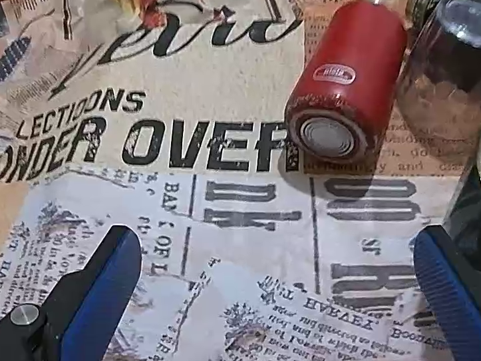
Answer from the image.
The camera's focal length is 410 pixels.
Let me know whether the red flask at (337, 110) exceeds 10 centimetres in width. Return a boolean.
false
